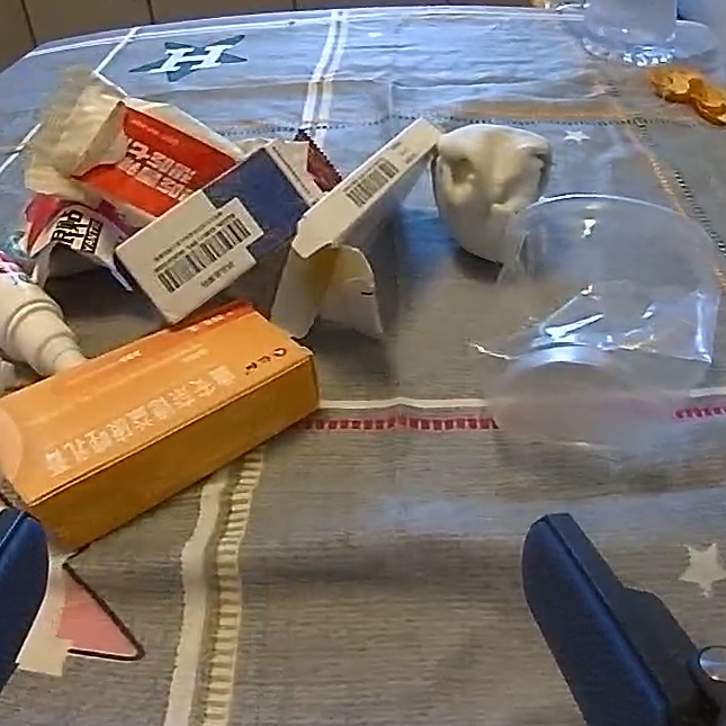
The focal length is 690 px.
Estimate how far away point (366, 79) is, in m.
0.471
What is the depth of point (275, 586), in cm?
18.5
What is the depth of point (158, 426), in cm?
21.0
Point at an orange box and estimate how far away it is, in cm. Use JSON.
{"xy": [161, 437], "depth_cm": 20.7}
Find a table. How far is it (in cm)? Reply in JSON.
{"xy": [408, 678], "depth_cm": 16.2}
